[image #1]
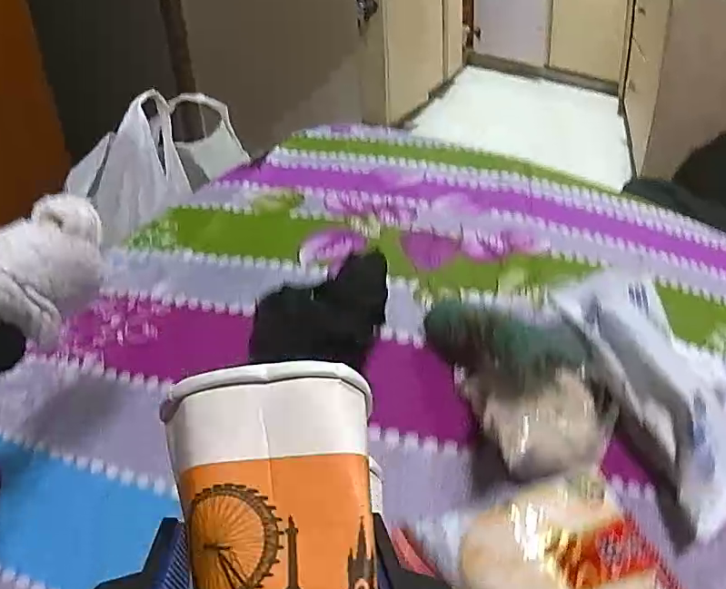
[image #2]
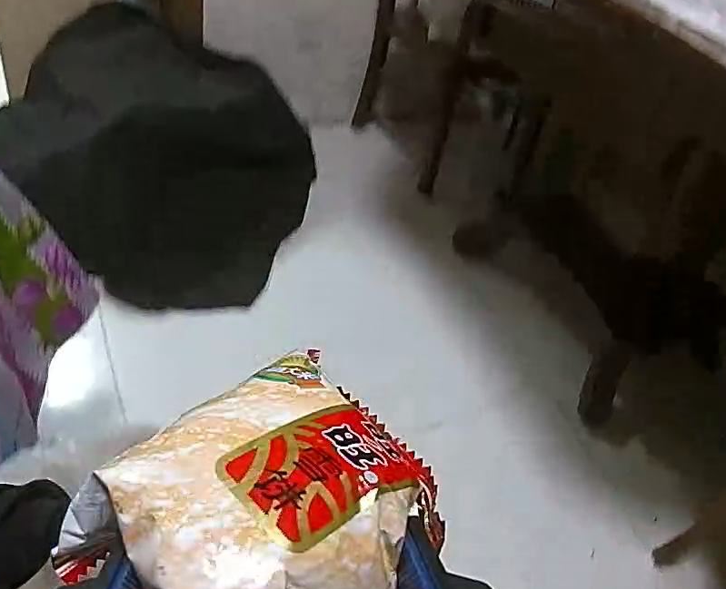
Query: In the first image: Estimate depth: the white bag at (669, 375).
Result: Somewhere near 22.0 cm.
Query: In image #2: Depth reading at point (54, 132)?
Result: Around 99.9 cm.
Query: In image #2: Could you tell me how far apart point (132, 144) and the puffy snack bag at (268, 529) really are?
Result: I'd say 108.3 cm.
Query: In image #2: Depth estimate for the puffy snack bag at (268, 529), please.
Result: About 9.7 cm.
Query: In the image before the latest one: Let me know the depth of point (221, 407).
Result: The depth is 10.1 cm.
